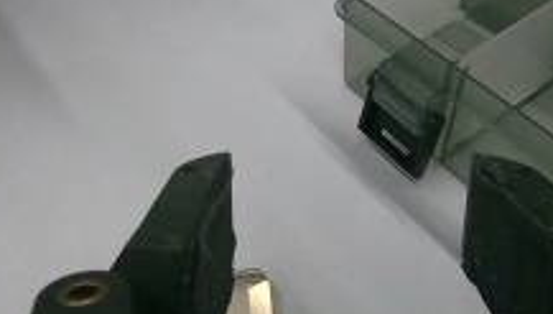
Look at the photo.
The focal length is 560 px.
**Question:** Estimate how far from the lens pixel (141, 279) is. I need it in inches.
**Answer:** About 2.9 inches.

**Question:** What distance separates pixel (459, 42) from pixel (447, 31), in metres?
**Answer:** About 0.006 metres.

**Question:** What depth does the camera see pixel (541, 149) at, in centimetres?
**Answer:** About 13.1 centimetres.

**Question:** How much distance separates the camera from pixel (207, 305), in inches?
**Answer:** About 3.1 inches.

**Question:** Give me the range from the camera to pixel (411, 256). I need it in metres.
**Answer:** About 0.157 metres.

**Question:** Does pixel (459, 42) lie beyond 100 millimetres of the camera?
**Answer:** Yes.

